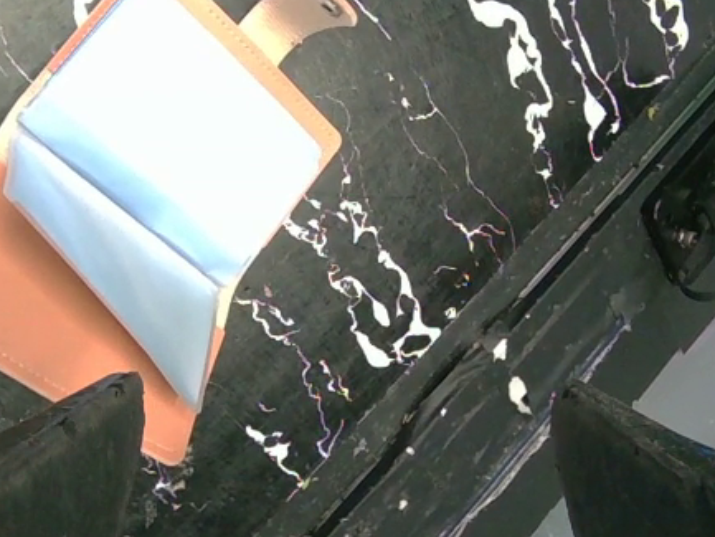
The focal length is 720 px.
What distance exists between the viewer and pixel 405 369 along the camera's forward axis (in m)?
0.352

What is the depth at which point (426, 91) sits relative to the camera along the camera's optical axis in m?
0.329

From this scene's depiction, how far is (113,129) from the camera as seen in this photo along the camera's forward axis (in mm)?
250

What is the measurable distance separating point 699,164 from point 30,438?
42.8cm

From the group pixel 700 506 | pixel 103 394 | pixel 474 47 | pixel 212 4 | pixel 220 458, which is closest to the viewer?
pixel 700 506

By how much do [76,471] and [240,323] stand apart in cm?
18.6

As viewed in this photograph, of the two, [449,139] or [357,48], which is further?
[449,139]

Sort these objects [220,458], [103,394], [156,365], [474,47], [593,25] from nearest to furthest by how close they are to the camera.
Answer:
[103,394] → [156,365] → [220,458] → [474,47] → [593,25]

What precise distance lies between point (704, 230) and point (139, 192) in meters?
0.350

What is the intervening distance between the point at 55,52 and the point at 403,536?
0.930 feet

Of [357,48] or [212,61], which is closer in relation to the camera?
[212,61]

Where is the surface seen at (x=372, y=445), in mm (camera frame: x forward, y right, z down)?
(352, 7, 88)

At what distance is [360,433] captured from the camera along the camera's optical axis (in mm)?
346

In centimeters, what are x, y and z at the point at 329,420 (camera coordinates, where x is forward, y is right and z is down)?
(33.3, -1.3, 7.1)

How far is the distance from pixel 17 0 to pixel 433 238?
19.8 cm

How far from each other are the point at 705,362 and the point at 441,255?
255 millimetres

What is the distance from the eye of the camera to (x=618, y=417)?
11.6cm

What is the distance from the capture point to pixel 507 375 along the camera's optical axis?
1.297 ft

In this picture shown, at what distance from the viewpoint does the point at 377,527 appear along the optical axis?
0.365m

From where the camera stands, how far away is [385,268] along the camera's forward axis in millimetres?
334

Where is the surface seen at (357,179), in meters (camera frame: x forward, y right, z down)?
(0.317, 0.000, -0.039)

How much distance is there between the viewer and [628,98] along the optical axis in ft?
1.316

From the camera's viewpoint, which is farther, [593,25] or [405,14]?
[593,25]
